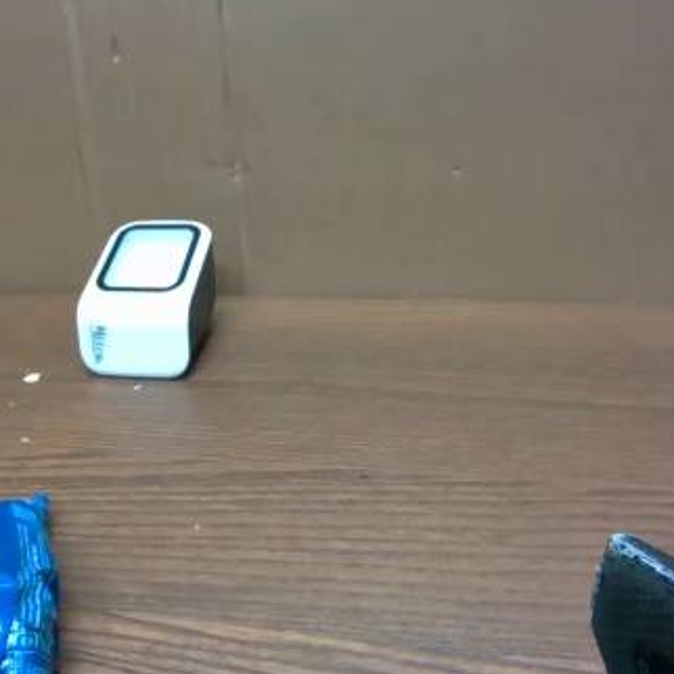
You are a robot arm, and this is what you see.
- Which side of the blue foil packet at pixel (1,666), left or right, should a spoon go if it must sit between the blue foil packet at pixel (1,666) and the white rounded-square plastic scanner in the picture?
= right
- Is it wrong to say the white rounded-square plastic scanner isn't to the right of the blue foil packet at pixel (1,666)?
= yes
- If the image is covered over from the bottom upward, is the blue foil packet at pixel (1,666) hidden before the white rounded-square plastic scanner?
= yes
